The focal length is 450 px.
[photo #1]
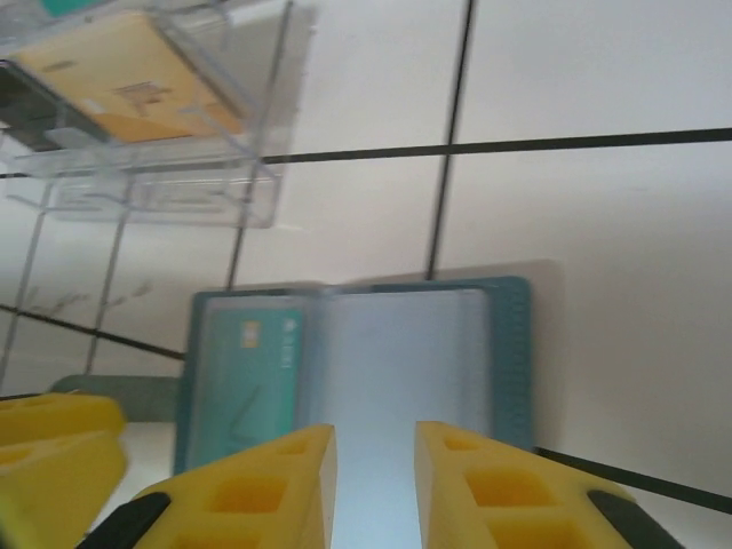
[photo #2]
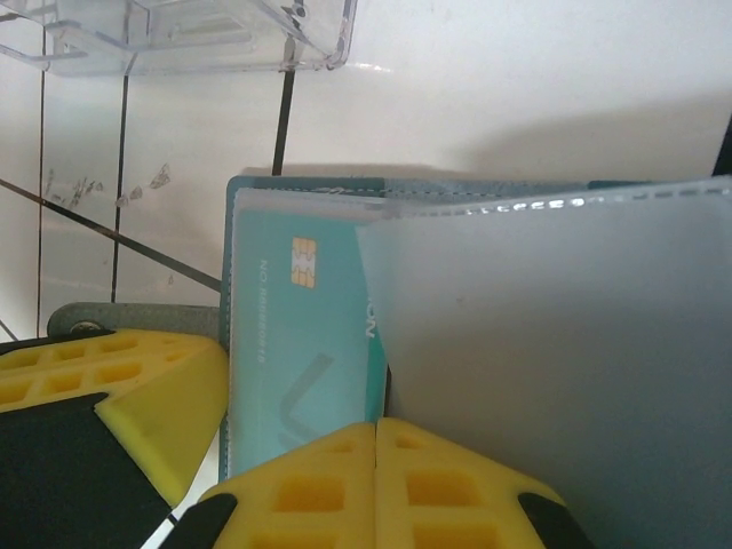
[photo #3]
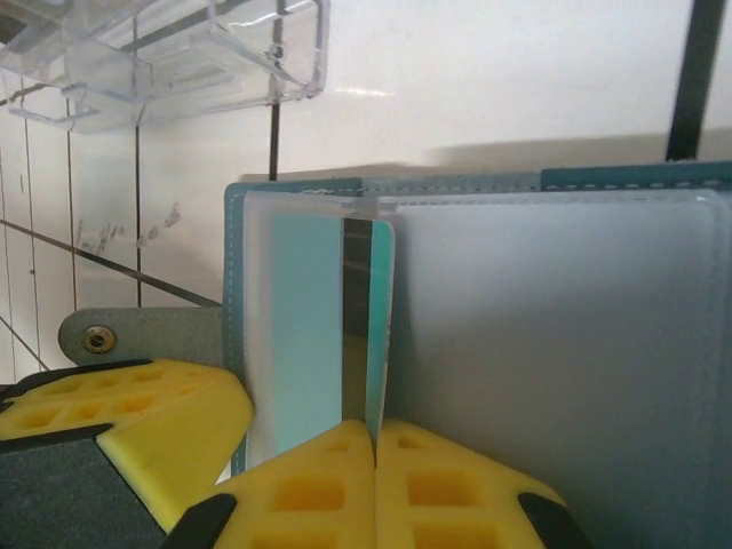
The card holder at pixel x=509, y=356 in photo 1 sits 13.4 centimeters from the camera.
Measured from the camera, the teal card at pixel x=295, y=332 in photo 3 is 11.5 centimeters away.
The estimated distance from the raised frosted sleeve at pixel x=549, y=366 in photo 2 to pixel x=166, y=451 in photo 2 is 9.1 centimeters.
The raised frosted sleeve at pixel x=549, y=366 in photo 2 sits 7.2 centimeters from the camera.
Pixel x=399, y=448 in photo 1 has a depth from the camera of 14.5 centimeters.
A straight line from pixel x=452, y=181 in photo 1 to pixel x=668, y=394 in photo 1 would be 9.5 centimeters long.
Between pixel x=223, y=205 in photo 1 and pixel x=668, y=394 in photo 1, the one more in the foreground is pixel x=668, y=394 in photo 1.
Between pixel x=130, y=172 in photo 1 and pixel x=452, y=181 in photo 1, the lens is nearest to pixel x=452, y=181 in photo 1.
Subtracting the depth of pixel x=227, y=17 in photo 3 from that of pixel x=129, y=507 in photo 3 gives -3.1 centimeters.
